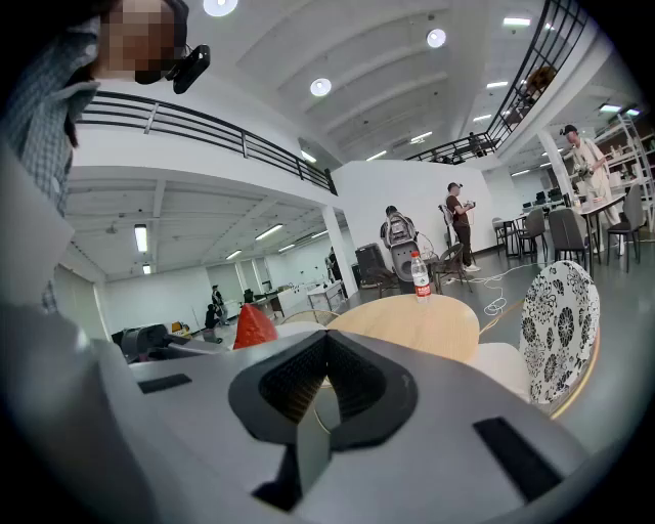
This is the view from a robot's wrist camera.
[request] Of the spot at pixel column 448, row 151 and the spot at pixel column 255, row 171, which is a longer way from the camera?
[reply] spot at pixel column 448, row 151
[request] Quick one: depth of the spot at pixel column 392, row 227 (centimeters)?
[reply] 157
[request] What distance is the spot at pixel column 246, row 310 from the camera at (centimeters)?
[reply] 14
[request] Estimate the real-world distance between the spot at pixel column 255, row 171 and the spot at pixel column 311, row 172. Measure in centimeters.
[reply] 207
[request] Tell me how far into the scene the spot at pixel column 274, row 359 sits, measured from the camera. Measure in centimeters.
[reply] 7
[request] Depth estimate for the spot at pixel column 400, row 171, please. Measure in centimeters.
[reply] 332
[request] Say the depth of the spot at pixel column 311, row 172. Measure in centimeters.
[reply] 377
